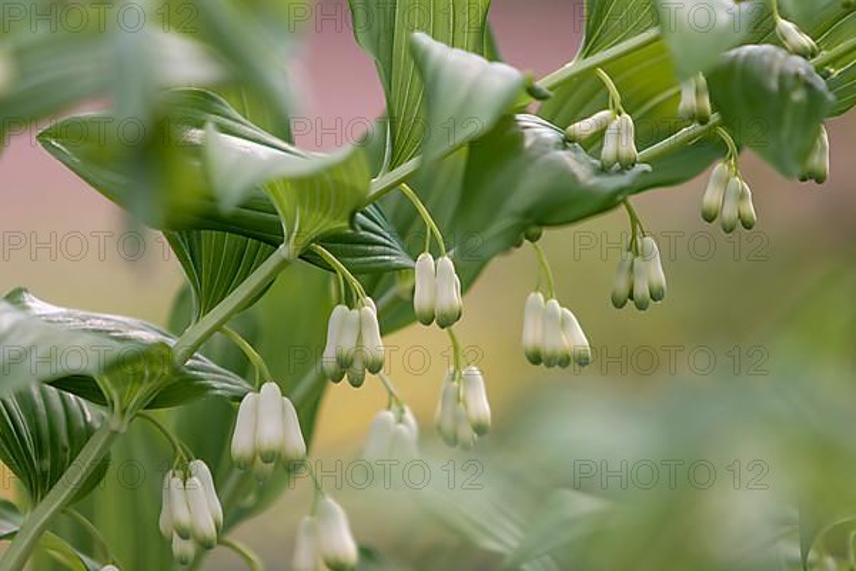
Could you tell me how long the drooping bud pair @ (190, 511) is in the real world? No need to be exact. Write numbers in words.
Twenty-two millimetres
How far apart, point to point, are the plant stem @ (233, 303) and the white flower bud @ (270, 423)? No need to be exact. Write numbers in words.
Twenty-eight millimetres
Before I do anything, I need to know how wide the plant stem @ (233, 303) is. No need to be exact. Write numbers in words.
Four millimetres
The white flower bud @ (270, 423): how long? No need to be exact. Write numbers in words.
Seventeen millimetres
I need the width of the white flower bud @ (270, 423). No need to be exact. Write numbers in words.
Six millimetres
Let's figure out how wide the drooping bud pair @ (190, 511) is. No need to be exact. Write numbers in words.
Thirteen millimetres
